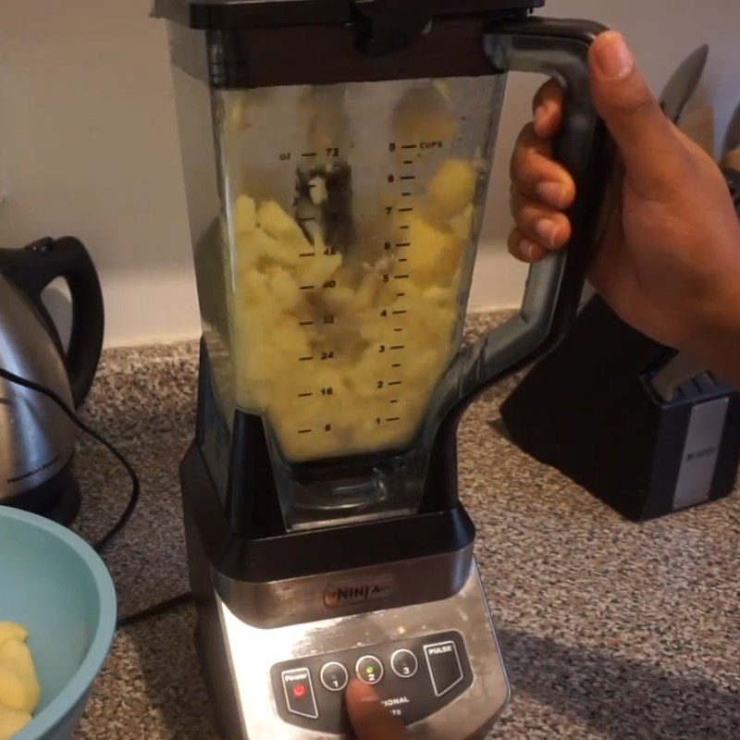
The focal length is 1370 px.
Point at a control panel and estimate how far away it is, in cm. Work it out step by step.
Location: (378, 667)
Opposite edges: (275, 696), (469, 665)
Size in the image = sqrt((469 - 275)**2 + (696 - 665)**2) = 196 px
Real size ~ 12.0 cm
Depth = focal length * real size / size in the image = 1370 * 12.0 / 196 = 83.9 cm
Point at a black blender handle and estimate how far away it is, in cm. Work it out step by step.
Location: (585, 213)
Opposite edges: (529, 363), (571, 21)
Size in the image = sqrt((571 - 529)**2 + (363 - 21)**2) = 345 px
Real size ~ 18.8 cm
Depth = focal length * real size / size in the image = 1370 * 18.8 / 345 = 74.7 cm
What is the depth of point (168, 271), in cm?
118.9
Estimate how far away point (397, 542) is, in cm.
85.1
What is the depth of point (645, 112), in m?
0.757
